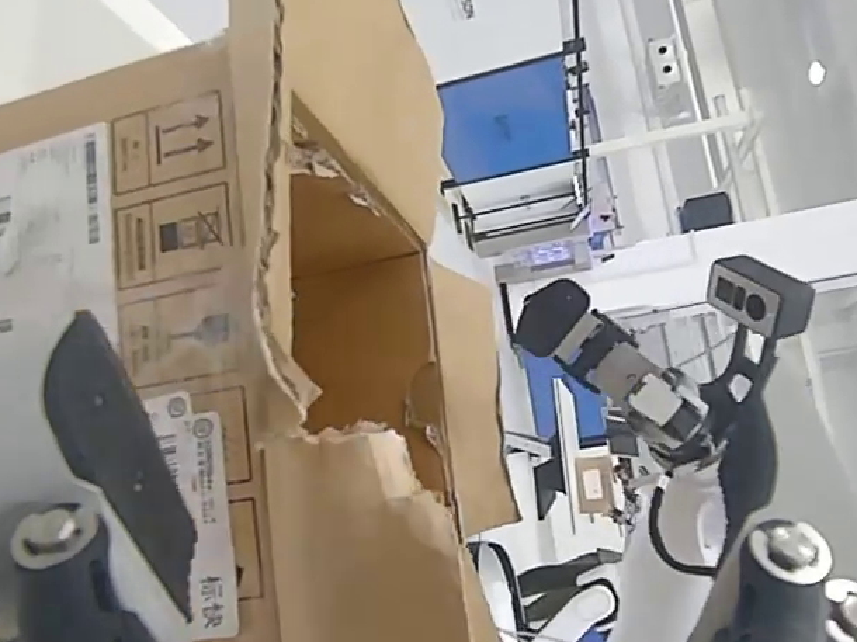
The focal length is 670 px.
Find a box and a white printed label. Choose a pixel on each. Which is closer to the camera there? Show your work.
Box: at (38, 193), depth ≈ 26.6 cm
White printed label: at (188, 434), depth ≈ 23.2 cm
Compare the depths: 23.2 < 26.6
Closer: white printed label
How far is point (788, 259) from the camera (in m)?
5.69
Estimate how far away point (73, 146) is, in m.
0.27
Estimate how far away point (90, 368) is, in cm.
9.9
